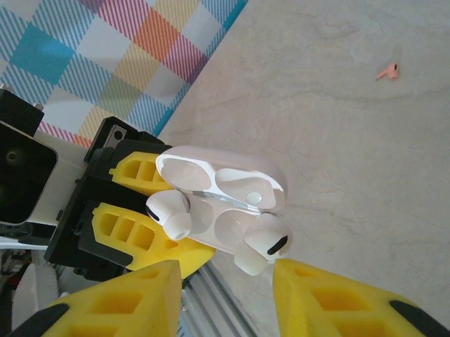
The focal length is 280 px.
**If a pan meant to centre the small salmon-pink earbud at (392, 70) went the right way but far too far, which edge of the view would the small salmon-pink earbud at (392, 70) drift toward, left or right?**
left

**Suppose the white earbud at (167, 206) is moved to where the small salmon-pink earbud at (392, 70) now sits. Which way does it go in the image, right or left?**
right

**Sliding a ruler held flat across the picture from its top edge downward, which of the small salmon-pink earbud at (392, 70) or the white earbud at (167, 206) does the ruler reach first?**
the small salmon-pink earbud

**If the camera faces along -z, as in OpenGL, which would have the smaller z coordinate, the small salmon-pink earbud at (392, 70) or the white earbud at (167, 206)?**
the small salmon-pink earbud

**Suppose the lens is sharp at the distance of the white earbud at (167, 206). Is the small salmon-pink earbud at (392, 70) blurry from being behind the focus or in front of the focus?**
behind the focus

